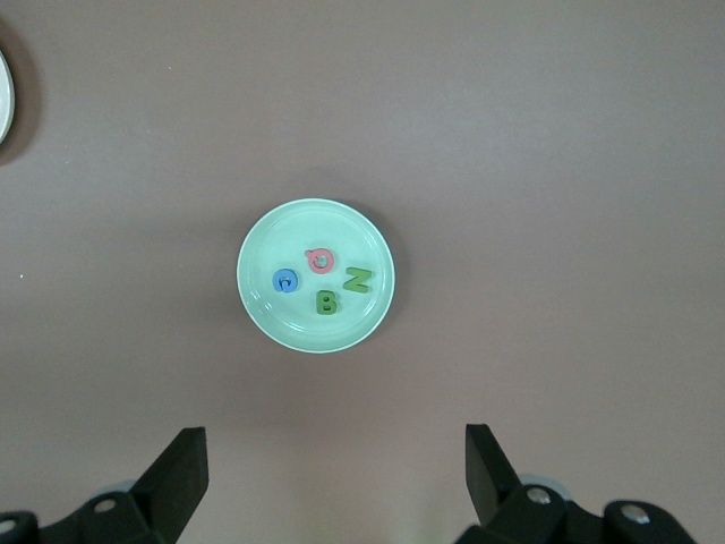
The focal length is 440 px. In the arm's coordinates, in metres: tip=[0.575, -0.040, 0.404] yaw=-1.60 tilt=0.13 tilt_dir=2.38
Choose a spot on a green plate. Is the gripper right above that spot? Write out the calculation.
Green plate: at (284, 320)
Where the gripper would land: (380, 254)
Error right in the image ≈ -0.127 m
Error up in the image ≈ -0.090 m
Image right, in the arm's axes = (cos(yaw), sin(yaw)) = (cos(-1.60), sin(-1.60)) = (-0.029, -1.000)
Image up, in the arm's axes = (-sin(yaw), cos(yaw)) = (1.000, -0.029)
Move = error right × image right + error up × image up = -0.127 × (-0.029, -1.000) + (-0.090) × (1.000, -0.029) = (-0.086, 0.130) m
Target = tip + move = (0.575, -0.040) + (-0.086, 0.130) = (0.489, 0.090) m
Length of the move = √((-0.086)² + 0.130²) = 0.156 m
Lined up (within 0.02 m)? 0.156 ≥ 0.02, so no
